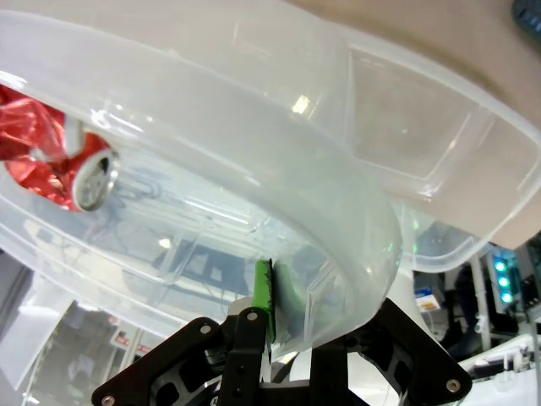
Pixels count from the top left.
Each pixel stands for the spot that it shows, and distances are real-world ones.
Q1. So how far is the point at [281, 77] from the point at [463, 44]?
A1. around 18.4 centimetres

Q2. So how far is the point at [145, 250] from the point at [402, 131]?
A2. around 28.4 centimetres

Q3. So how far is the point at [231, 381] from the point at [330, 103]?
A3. around 27.1 centimetres

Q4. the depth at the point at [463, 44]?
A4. around 22.4 centimetres

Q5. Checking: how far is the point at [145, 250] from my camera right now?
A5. around 22.4 centimetres

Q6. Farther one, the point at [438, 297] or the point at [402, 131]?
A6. the point at [438, 297]

